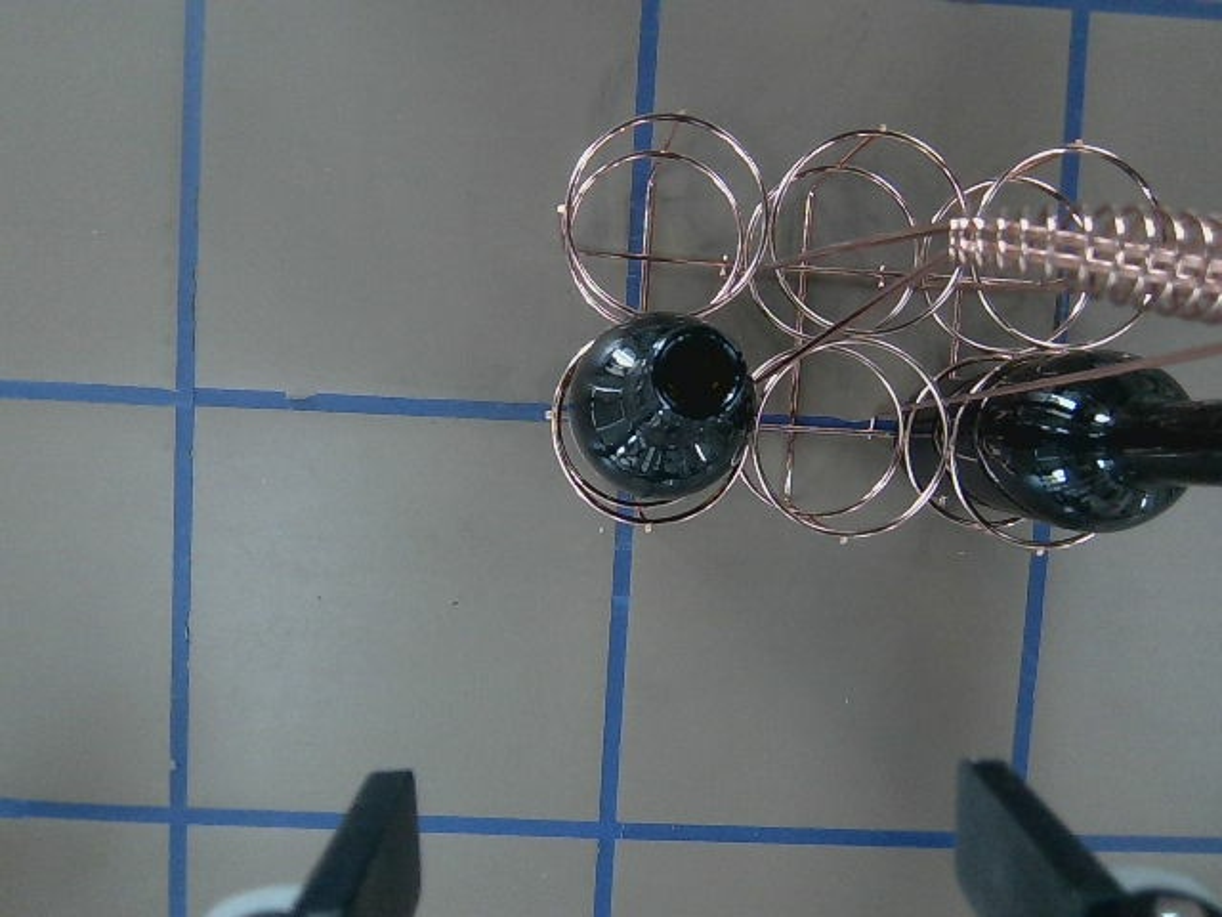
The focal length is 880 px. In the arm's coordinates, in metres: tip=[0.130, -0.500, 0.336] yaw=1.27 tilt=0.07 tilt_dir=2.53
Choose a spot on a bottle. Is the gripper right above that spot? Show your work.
Bottle: at (659, 402)
Going straight down, the gripper lands at: (626, 547)
Gap right in the image ≈ 0.002 m
Gap up in the image ≈ 0.072 m
Image right, in the arm's axes = (cos(yaw), sin(yaw)) = (cos(1.27), sin(1.27)) = (0.296, 0.955)
Image up, in the arm's axes = (-sin(yaw), cos(yaw)) = (-0.955, 0.296)
Move = gap right * image right + gap up * image up = 0.002 * (0.296, 0.955) + 0.072 * (-0.955, 0.296) = (-0.068, 0.023) m
New position = tip + move = (0.130, -0.500) + (-0.068, 0.023) = (0.062, -0.477) m
Length of the move = sqrt((-0.068)^2 + 0.023^2) = 0.072 m
Lined up (within 0.02 m)? 0.072 >= 0.02, so no
